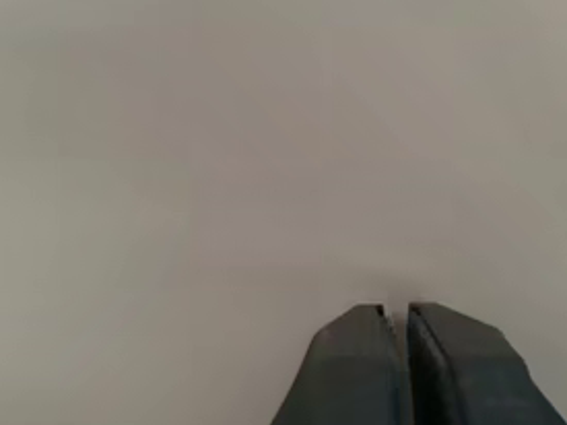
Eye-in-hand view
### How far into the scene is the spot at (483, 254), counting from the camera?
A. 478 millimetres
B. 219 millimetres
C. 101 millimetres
C

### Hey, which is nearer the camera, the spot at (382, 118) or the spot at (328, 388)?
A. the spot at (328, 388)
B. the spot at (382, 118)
A

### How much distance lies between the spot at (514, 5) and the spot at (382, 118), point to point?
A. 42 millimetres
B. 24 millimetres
B

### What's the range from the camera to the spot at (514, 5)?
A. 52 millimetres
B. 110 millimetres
B

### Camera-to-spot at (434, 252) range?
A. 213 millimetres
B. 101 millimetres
B

